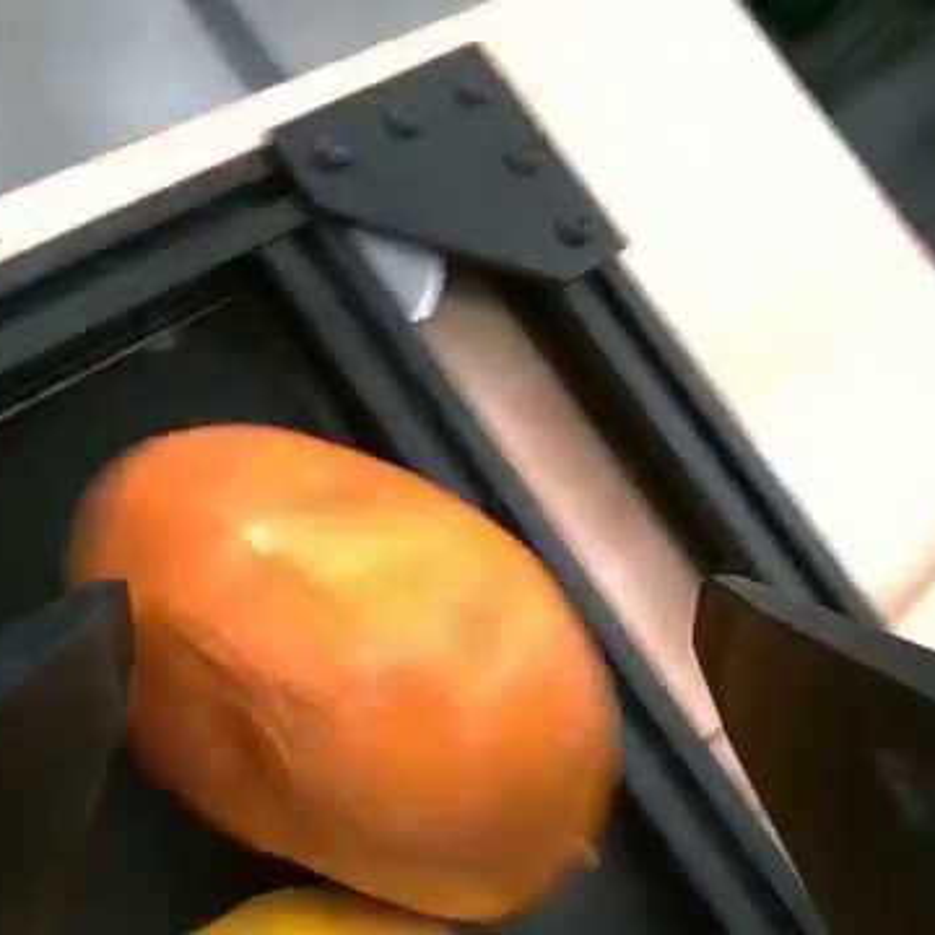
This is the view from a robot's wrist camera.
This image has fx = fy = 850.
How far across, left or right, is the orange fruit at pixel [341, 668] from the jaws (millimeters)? 12 mm left.
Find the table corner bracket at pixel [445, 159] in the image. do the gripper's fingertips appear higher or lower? Lower.
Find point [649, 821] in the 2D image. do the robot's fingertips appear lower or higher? Higher.
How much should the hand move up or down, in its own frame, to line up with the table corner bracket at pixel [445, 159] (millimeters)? 54 mm up.
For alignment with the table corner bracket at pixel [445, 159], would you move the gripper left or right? Right.
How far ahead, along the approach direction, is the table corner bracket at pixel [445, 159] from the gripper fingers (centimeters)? 11.4 cm.
